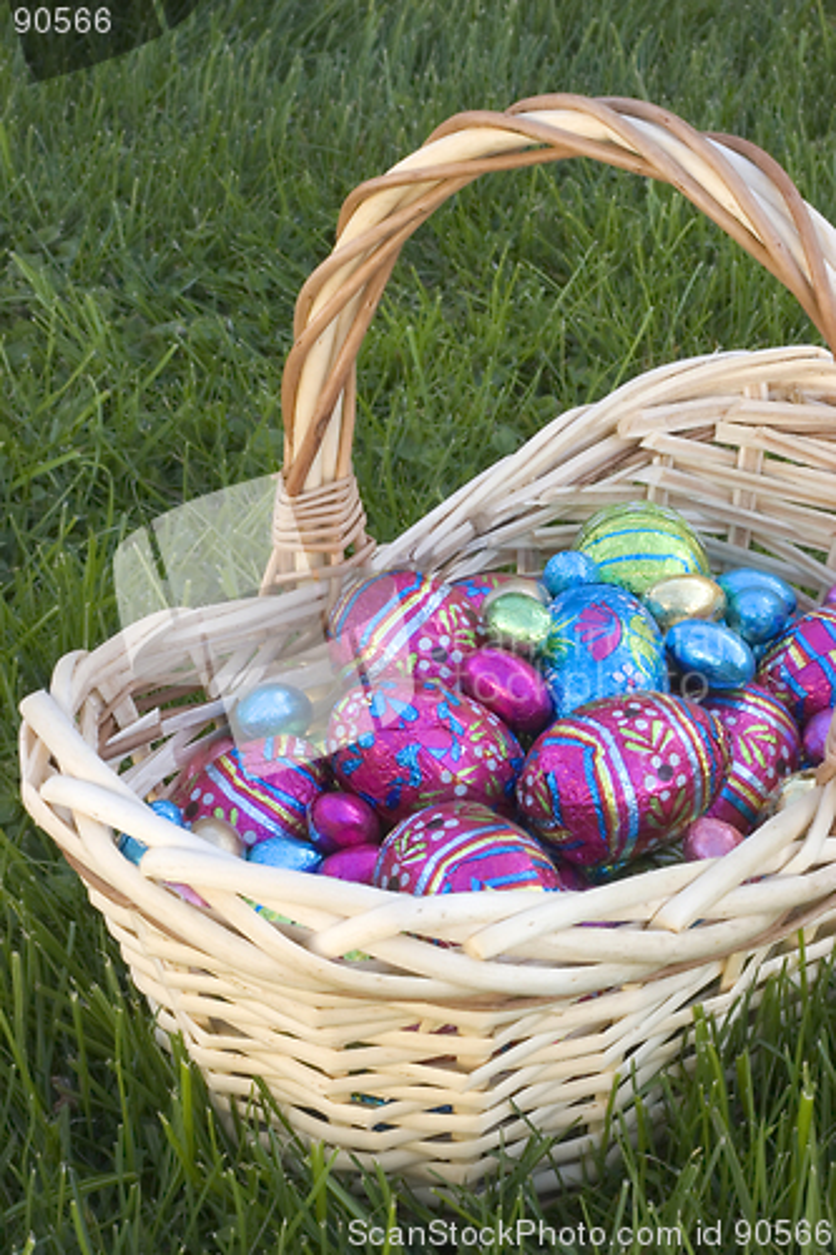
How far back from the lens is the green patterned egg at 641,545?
About 69.8 centimetres

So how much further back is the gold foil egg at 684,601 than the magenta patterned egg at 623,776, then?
About 9.1 centimetres

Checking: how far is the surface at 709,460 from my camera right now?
About 73.1 centimetres

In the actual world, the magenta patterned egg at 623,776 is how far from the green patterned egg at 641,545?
About 12.7 centimetres

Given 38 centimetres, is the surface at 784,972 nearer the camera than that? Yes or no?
No

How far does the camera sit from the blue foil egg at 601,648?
About 65.0 centimetres

